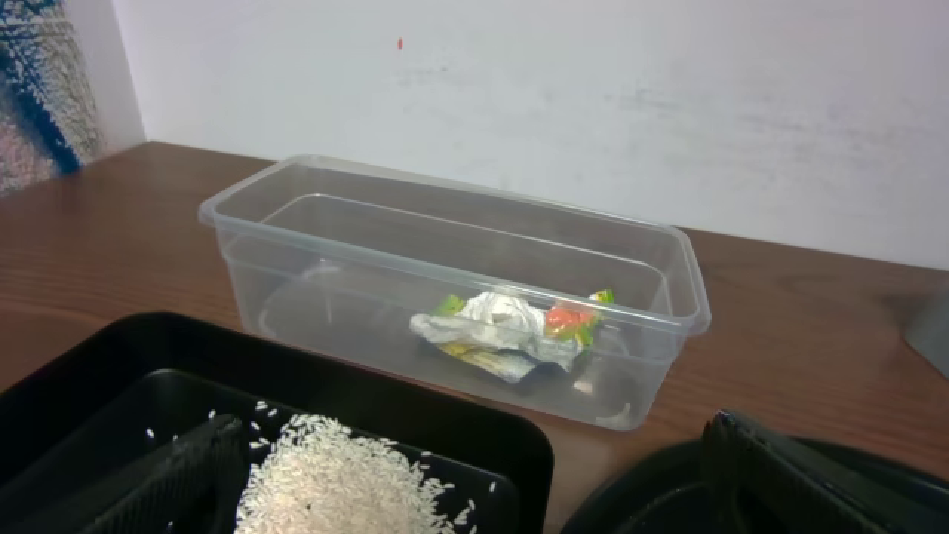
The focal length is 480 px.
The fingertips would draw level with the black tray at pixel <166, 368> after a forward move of 183 millimetres.
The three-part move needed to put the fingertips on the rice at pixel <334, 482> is 80 millimetres left, 150 millimetres down and 114 millimetres forward.
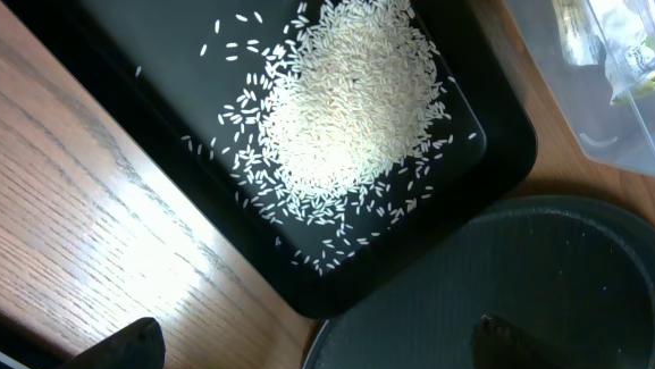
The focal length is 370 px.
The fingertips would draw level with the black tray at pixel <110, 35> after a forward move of 163 millimetres.
